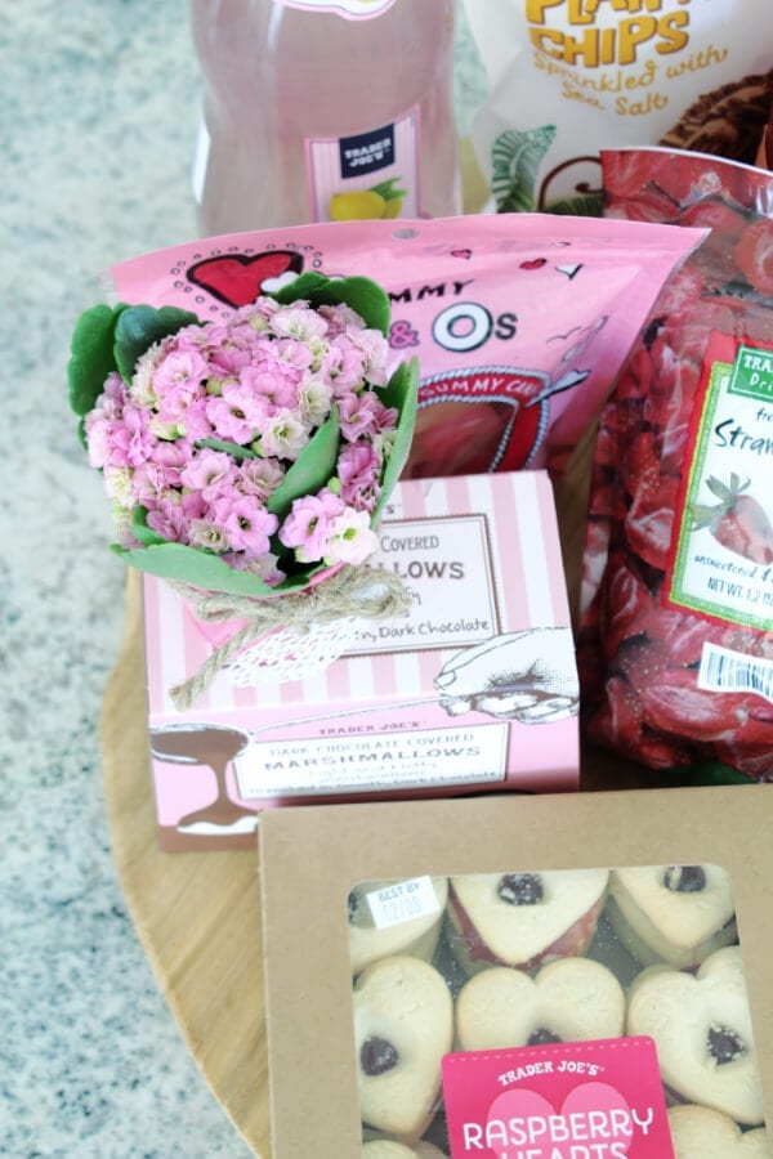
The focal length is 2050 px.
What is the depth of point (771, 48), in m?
0.67
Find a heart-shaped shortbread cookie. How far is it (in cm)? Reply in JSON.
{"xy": [401, 1043], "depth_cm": 59.6}
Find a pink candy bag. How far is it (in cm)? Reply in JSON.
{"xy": [460, 317], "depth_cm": 63.9}
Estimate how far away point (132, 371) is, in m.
0.56
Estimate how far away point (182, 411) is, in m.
0.54
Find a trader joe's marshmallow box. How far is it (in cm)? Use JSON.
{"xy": [387, 676], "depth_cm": 60.1}
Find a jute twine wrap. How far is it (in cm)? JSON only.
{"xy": [287, 614], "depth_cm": 55.8}
